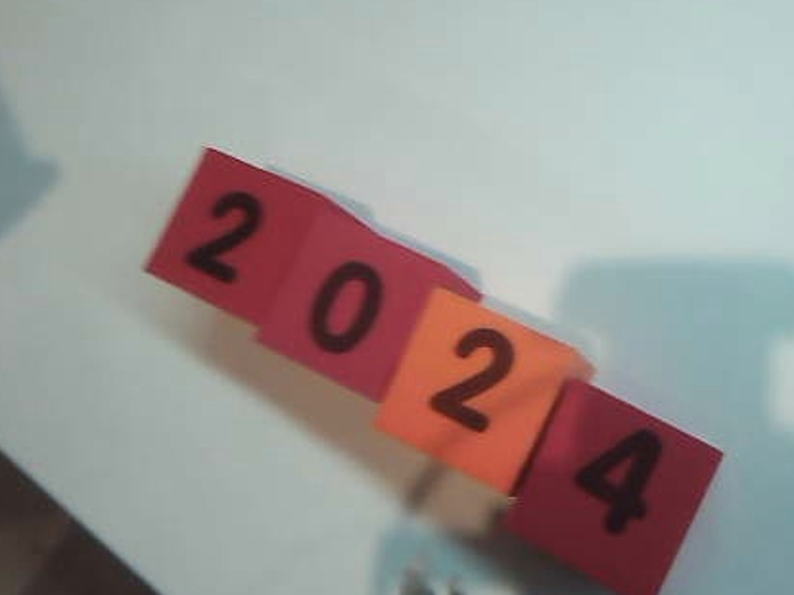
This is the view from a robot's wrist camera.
Q: Left or right: which way does the orange block near [476, 384] travel to reach the red block near [616, 480] in this shot? Return JSON.
A: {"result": "right"}
Q: Looking at the gripper camera image, is the red block near [616, 480] narrower than 9.3 centimetres? Return JSON.
A: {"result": true}
Q: On screen, relative to the orange block near [476, 384], is the red block near [616, 480] up or down? Return JSON.
A: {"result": "down"}
Q: Based on the image, is the orange block near [476, 384] less than 6 centimetres across? Return JSON.
A: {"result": true}
